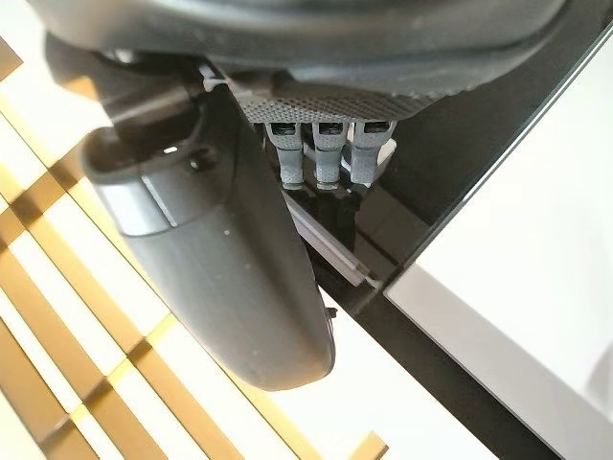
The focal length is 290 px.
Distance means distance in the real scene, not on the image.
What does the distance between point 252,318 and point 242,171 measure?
0.112ft

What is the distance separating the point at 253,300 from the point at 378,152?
14.0 cm

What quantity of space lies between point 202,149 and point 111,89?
17mm

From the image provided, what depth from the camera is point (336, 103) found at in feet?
0.24

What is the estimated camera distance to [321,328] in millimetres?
89

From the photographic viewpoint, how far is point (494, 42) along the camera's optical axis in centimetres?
4.3

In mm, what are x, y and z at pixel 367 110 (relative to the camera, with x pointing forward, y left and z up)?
(78, -17, 35)

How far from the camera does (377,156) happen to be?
17.6cm

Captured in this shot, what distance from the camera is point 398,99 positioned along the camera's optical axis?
67 millimetres

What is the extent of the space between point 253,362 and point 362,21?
7.4 cm

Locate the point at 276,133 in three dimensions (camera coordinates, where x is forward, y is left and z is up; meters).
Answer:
(0.145, 0.014, 0.054)

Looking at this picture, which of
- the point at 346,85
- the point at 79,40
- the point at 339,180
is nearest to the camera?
the point at 79,40

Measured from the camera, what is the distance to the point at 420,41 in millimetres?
43

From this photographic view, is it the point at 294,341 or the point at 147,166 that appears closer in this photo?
the point at 147,166

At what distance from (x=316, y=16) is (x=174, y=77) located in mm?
25

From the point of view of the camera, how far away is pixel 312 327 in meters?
0.08

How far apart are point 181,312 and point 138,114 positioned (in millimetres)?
38

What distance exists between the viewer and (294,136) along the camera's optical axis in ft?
0.49

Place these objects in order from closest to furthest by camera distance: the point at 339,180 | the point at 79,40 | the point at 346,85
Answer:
the point at 79,40 < the point at 346,85 < the point at 339,180

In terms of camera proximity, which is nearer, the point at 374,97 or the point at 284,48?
the point at 284,48

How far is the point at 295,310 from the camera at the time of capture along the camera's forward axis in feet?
0.25

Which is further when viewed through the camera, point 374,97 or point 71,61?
point 374,97

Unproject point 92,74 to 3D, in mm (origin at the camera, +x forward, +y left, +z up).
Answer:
(45, 33, 26)
